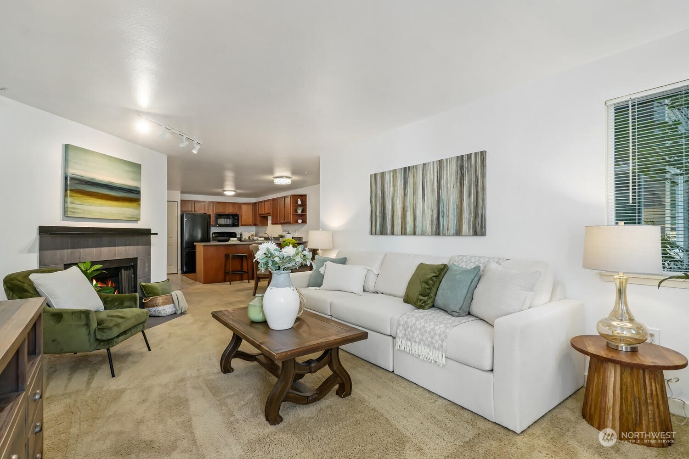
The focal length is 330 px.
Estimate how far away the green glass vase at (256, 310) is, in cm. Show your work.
Endpoints: (257, 294), (259, 322)
True span ≈ 20.9 cm
Span in pixels = √((259 - 257)² + (322 - 294)²) = 28 px
Depth = focal length × true span / span in pixels = 330 × 20.9 / 28 = 246.3 cm
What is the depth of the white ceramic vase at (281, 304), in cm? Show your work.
Endpoints: (280, 270), (280, 330)
True span ≈ 40.0 cm
Span in pixels = 330 - 270 = 60 px
Depth = focal length × true span / span in pixels = 330 × 40.0 / 60 = 220.0 cm
